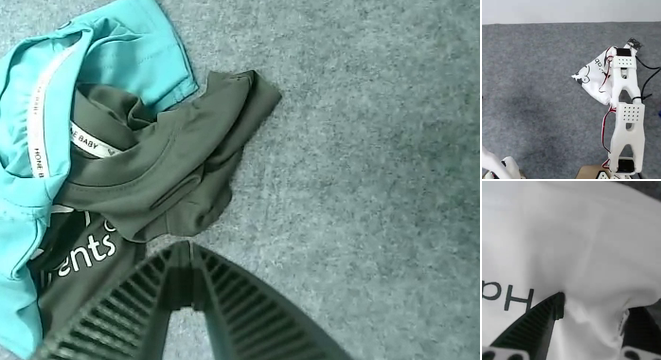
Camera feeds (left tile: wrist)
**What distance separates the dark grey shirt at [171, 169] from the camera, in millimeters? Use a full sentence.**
The distance from the camera to the dark grey shirt at [171, 169] is 269 millimeters.

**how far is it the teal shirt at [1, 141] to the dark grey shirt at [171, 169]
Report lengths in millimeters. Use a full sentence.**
The 3D distance between the teal shirt at [1, 141] and the dark grey shirt at [171, 169] comes to 107 millimeters.

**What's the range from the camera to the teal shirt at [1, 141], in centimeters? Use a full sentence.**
The z-distance from the camera to the teal shirt at [1, 141] is 25.8 centimeters.

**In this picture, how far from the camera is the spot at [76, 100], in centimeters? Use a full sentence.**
From the viewpoint of this photo, the spot at [76, 100] is 26.0 centimeters away.

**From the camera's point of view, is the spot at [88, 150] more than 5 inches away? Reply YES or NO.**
YES

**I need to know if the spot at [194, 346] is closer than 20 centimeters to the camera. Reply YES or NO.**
NO

